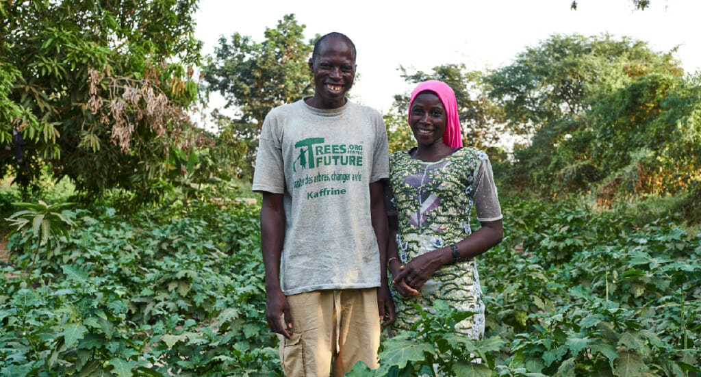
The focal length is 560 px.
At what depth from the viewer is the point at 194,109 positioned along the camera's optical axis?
1038cm

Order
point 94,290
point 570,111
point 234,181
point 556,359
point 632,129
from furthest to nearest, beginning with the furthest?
point 570,111 → point 234,181 → point 632,129 → point 94,290 → point 556,359

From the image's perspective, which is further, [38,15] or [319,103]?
[38,15]

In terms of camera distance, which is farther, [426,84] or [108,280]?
[108,280]

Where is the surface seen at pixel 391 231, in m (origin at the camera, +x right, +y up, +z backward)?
(0.17, -0.18, -2.36)

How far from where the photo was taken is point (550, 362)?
77.1 inches

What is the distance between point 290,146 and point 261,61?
2842 centimetres

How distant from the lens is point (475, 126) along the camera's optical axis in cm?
3447

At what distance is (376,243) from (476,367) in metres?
0.77

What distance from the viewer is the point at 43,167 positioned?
12.0 m

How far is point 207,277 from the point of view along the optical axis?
15.5 feet

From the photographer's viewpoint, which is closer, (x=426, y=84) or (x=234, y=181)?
(x=426, y=84)

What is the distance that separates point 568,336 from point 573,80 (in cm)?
3001

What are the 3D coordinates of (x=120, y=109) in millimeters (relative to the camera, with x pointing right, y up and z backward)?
(-3586, 1225, -8703)

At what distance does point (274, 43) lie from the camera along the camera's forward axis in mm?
29938

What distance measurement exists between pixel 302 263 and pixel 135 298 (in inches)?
114

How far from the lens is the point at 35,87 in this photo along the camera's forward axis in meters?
8.93

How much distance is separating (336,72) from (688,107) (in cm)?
1281

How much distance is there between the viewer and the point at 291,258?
2.22 m

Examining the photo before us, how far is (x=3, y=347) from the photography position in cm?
295

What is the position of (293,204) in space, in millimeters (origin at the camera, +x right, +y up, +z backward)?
(-228, -66, -2232)

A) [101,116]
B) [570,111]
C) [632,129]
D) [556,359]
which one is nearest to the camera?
[556,359]

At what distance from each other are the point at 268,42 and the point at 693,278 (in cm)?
2865
